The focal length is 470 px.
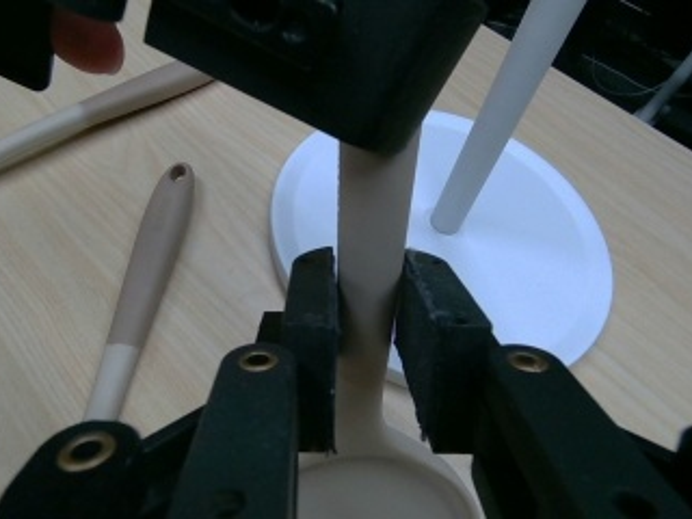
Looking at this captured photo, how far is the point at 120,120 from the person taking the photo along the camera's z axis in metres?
0.306

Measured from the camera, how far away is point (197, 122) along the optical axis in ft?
1.042

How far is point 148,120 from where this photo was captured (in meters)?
0.310

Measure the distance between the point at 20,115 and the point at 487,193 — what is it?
307 mm

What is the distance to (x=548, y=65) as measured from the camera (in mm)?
197

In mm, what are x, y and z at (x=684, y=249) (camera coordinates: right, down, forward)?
(230, -7, 329)

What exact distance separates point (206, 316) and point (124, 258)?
5.8cm

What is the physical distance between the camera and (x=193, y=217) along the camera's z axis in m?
0.273

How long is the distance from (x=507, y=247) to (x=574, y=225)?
55mm

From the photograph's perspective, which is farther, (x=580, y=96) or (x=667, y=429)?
(x=580, y=96)

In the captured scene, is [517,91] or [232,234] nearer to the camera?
[517,91]

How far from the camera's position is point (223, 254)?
0.262m

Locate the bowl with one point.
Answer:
(388, 487)

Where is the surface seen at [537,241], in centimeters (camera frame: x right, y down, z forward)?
(11.7, -1.1, 29.3)

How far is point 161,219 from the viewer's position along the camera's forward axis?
9.79 inches

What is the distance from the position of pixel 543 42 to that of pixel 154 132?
235mm

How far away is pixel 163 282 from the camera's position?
23.5cm

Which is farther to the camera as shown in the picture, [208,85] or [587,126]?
[587,126]
